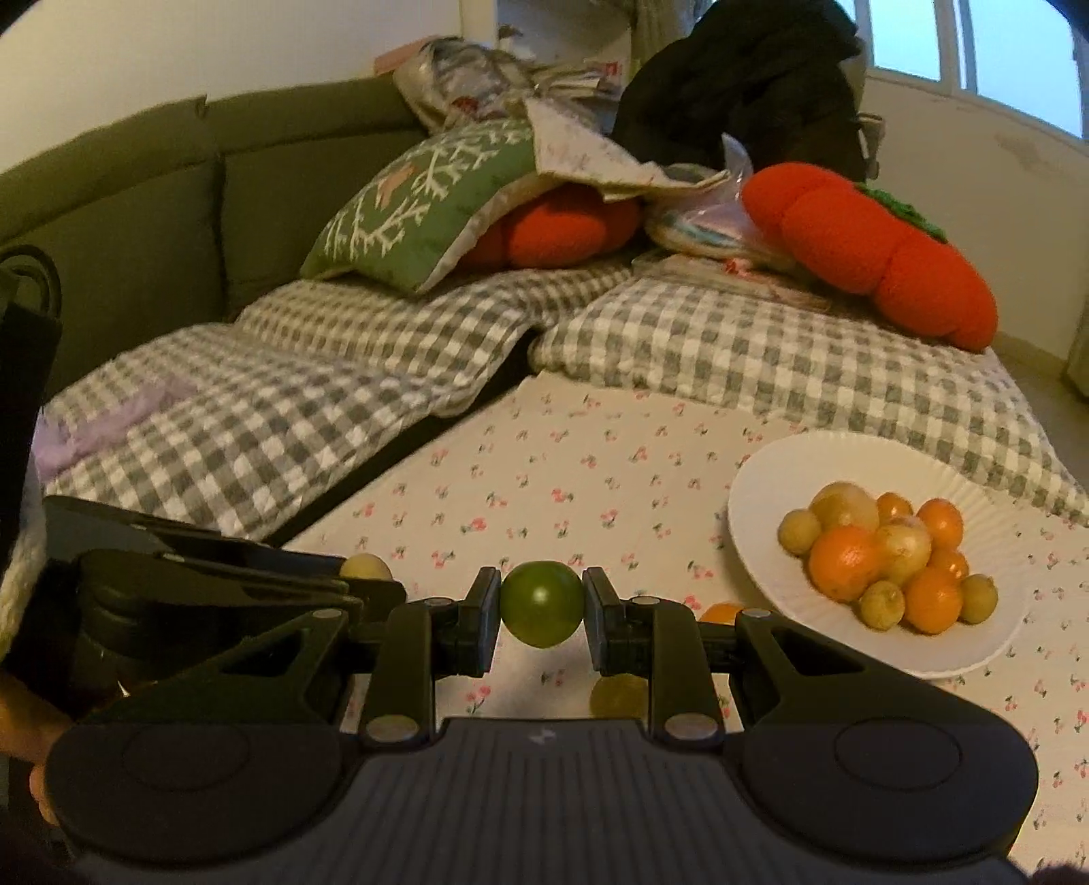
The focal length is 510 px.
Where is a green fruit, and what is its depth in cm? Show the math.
Position in the image: (538, 594)
Opposite edges: (542, 561), (542, 648)
Apparent size = 648 - 561 = 87 px
True size: about 2.4 cm
Depth = focal length * true size / apparent size = 510 * 2.4 / 87 = 14.1 cm
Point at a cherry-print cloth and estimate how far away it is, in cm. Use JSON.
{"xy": [576, 474], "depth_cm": 37.7}
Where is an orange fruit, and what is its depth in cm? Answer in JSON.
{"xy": [844, 557], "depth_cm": 22.5}
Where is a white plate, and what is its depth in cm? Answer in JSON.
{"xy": [788, 471], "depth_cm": 30.9}
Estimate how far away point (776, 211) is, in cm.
46.2
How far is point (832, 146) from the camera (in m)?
0.77
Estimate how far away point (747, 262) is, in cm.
57.0
